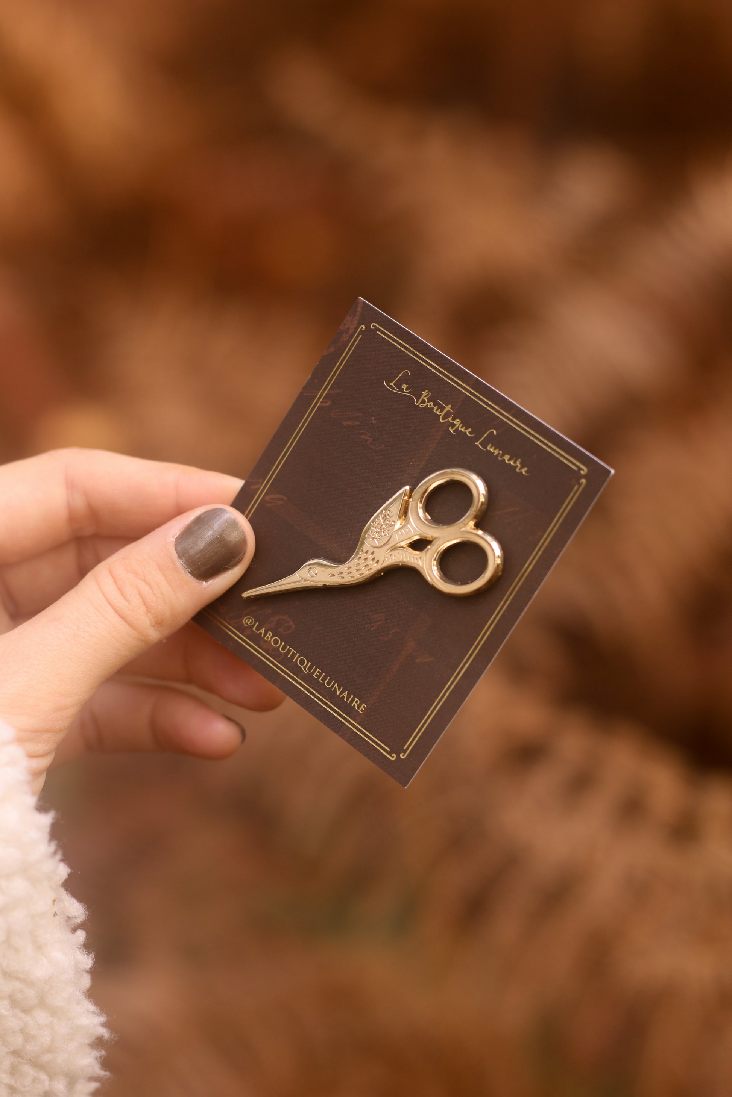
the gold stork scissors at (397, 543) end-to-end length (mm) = 49
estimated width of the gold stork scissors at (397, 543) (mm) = 22
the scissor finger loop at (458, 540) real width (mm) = 15
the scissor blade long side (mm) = 16
